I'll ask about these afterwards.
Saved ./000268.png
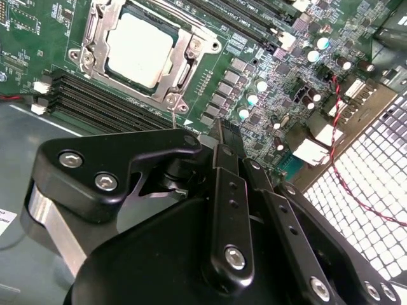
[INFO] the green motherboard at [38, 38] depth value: 18.9 centimetres.
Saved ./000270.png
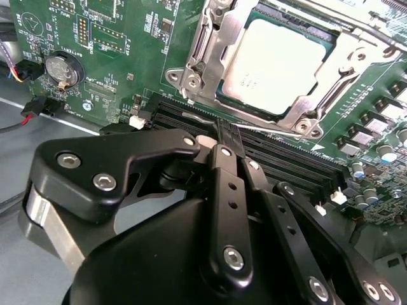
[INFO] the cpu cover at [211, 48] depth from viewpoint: 12.5 centimetres.
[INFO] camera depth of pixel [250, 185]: 11.4 centimetres.
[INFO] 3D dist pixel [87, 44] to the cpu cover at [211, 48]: 7.3 centimetres.
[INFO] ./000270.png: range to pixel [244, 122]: 16.0 centimetres.
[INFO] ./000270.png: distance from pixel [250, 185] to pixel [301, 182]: 8.8 centimetres.
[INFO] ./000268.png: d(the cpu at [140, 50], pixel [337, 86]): 13.9 centimetres.
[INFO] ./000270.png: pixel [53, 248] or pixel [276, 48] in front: Pixel [53, 248].
